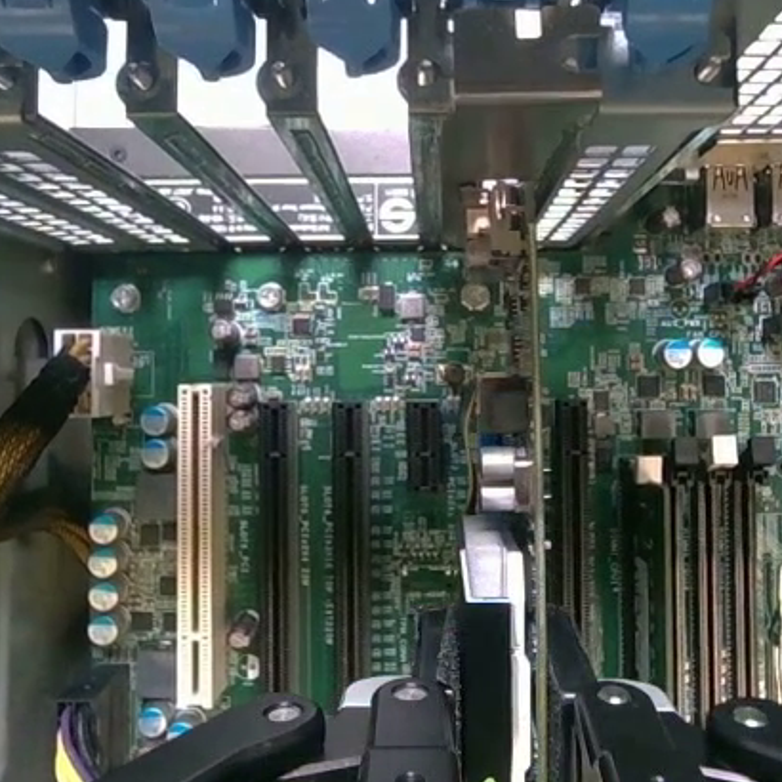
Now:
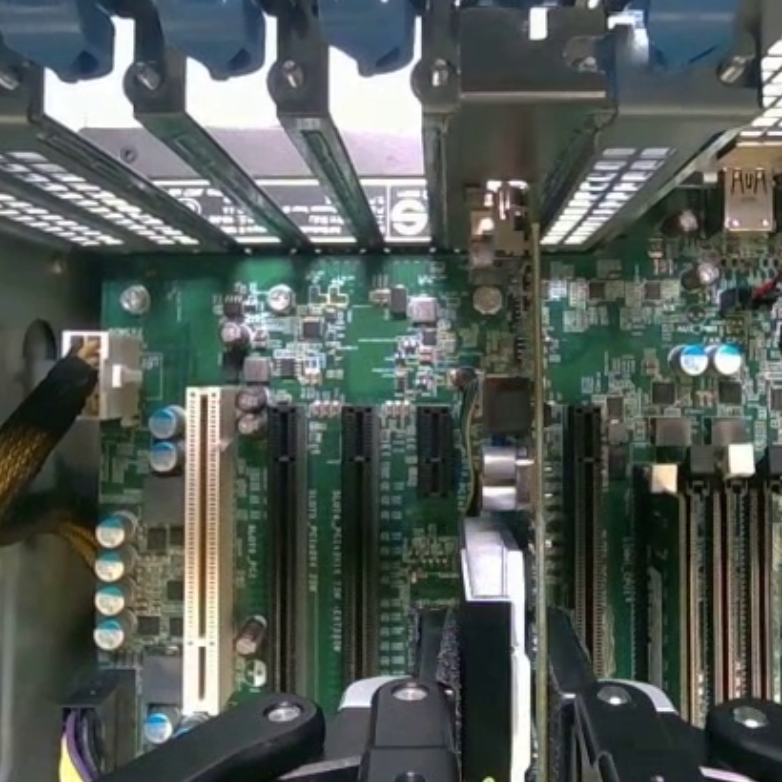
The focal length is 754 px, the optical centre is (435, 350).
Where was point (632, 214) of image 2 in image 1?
[616, 211]
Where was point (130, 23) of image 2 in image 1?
[123, 25]
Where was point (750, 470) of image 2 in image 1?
[733, 461]
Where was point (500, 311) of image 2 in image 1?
[488, 308]
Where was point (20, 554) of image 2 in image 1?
[13, 551]
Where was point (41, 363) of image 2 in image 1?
[32, 361]
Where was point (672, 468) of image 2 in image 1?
[657, 460]
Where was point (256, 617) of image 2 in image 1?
[249, 611]
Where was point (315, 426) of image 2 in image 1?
[306, 422]
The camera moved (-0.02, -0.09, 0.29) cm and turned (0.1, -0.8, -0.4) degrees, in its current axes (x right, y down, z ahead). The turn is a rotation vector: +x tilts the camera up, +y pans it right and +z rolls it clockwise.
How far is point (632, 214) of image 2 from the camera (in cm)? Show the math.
In image 1: (616, 211)
Lens distortion: small
Without the rotation = (616, 211) rotated by (-0.1, 0.8, 0.4) degrees = (628, 213)
Shift in x = 628 − 632 = -4 px, too small to triangulate
Depth ≈ 16.8 cm
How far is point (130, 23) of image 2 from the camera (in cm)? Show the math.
In image 1: (123, 25)
Lens distortion: small
Without the rotation = (123, 25) rotated by (-0.1, 0.8, 0.4) degrees = (138, 26)
Shift in x = 138 − 130 = 8 px, too small to triangulate
Depth ≈ 10.4 cm
